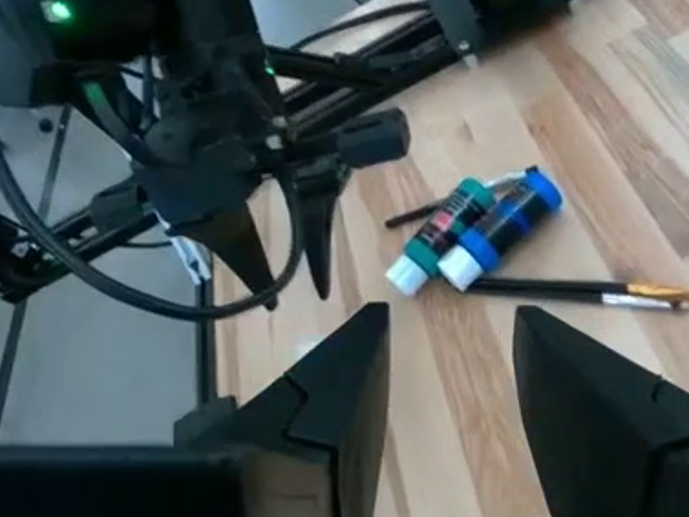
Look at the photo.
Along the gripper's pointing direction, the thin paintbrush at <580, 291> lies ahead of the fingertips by 26 cm.
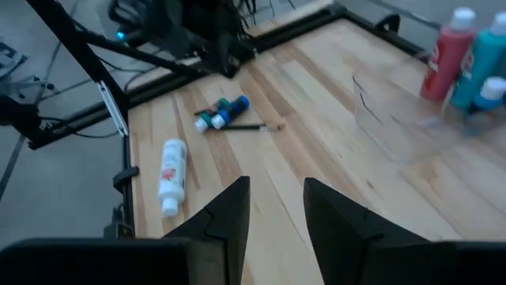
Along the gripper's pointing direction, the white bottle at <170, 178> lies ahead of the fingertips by 33 cm.
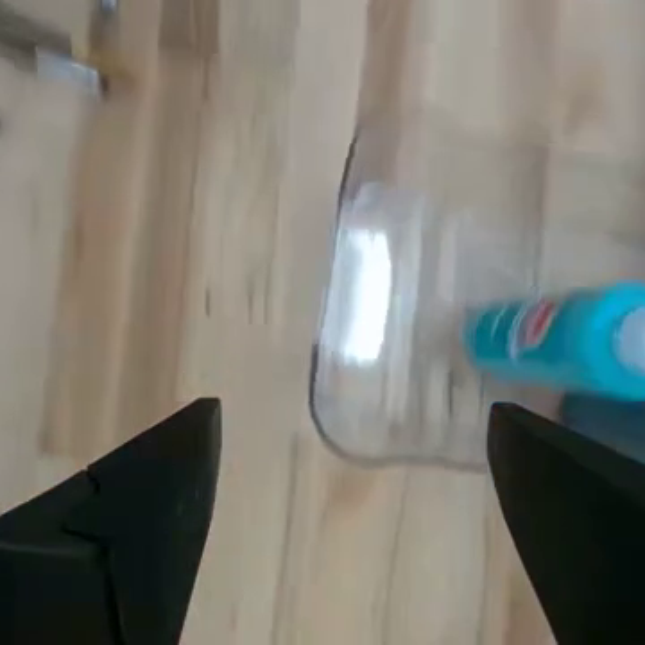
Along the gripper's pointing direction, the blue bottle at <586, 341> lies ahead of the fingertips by 13 cm.
